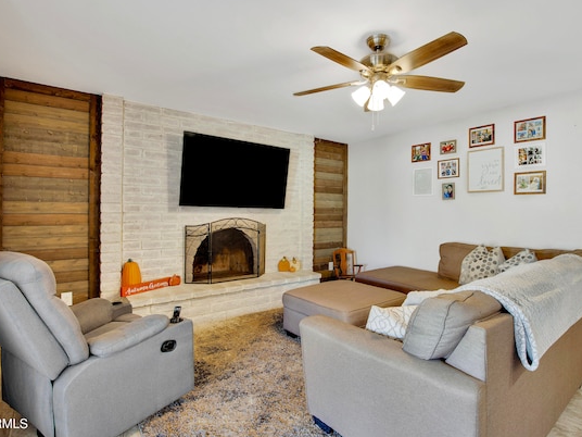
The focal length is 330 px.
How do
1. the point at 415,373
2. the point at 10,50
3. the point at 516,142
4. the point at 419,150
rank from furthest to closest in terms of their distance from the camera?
1. the point at 419,150
2. the point at 516,142
3. the point at 10,50
4. the point at 415,373

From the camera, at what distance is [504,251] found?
3355 millimetres

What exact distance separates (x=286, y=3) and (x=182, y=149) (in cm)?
230

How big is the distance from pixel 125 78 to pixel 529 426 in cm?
364

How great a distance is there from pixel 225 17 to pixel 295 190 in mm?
2947

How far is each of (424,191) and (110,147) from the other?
371 centimetres

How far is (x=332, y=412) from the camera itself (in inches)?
66.0

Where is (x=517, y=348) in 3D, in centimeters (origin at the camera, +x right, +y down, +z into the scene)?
(93, 53, 133)

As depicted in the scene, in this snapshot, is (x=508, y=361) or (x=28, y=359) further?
(x=28, y=359)

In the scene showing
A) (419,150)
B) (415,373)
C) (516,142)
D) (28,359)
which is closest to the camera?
(415,373)

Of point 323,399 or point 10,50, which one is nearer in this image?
point 323,399

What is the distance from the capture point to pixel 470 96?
124 inches

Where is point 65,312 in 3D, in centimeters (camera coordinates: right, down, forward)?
(-106, 44, 158)

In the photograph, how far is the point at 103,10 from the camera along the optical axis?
192cm

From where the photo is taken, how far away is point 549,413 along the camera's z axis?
1713 millimetres

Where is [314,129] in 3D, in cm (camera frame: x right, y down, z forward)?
(33, -124, 455)

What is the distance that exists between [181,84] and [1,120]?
1591 millimetres

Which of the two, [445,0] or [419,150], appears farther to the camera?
[419,150]

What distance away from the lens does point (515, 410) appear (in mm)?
1350

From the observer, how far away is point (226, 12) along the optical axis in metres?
1.92

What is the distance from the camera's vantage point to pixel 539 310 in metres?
1.42

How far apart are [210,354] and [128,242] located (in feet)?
5.06

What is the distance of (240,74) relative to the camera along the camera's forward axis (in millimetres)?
2764
